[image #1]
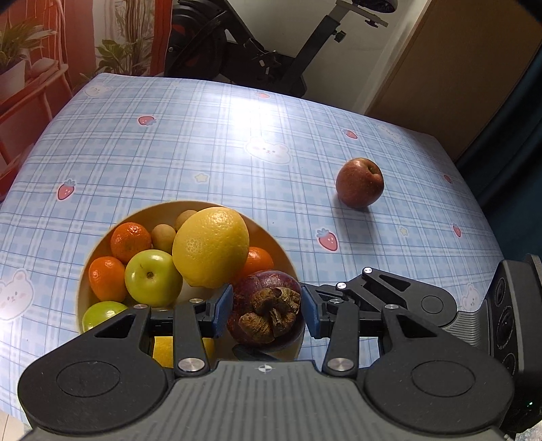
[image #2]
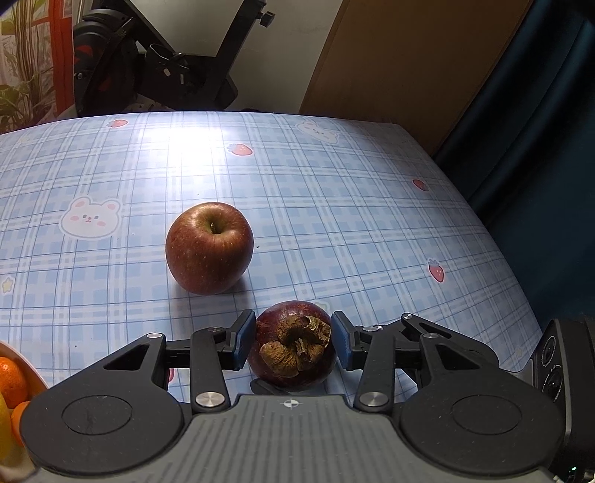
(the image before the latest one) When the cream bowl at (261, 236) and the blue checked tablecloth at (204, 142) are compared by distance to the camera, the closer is the cream bowl.
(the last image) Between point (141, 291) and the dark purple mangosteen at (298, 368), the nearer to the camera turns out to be the dark purple mangosteen at (298, 368).
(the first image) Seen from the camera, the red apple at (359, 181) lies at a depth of 0.28 m.
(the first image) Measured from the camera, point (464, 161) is 0.57 m away.
